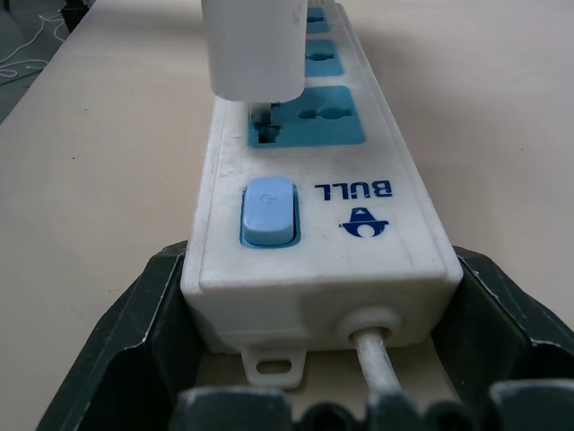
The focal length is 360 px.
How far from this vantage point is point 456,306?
7.1 centimetres

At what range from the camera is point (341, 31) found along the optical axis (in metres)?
0.145

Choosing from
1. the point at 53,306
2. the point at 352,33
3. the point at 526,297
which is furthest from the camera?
the point at 352,33

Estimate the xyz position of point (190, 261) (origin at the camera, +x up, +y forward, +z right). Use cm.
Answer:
(-0.9, 6.8, -1.8)

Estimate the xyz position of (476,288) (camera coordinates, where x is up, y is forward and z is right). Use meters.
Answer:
(-0.014, 0.065, 0.036)

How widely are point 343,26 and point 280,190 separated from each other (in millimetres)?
109

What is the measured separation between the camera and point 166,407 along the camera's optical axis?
62 millimetres

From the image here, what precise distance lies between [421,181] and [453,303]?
2.8 cm

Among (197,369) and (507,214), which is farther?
(507,214)

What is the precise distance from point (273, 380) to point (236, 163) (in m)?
0.051

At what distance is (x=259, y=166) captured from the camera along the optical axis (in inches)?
3.39

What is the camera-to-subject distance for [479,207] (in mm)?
118

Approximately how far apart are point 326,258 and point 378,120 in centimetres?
4.9

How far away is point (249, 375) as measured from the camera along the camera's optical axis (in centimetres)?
7.9

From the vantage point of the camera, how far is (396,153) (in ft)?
0.288

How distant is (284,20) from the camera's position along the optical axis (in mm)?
68

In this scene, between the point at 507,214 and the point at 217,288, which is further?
the point at 507,214

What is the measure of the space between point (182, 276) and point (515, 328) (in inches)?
2.33

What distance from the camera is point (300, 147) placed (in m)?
0.090

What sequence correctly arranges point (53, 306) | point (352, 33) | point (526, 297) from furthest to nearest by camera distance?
point (352, 33)
point (53, 306)
point (526, 297)

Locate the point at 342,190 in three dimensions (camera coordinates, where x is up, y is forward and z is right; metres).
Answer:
(0.005, 0.080, 0.013)

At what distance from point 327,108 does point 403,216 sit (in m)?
0.043

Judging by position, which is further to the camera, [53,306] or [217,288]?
[53,306]
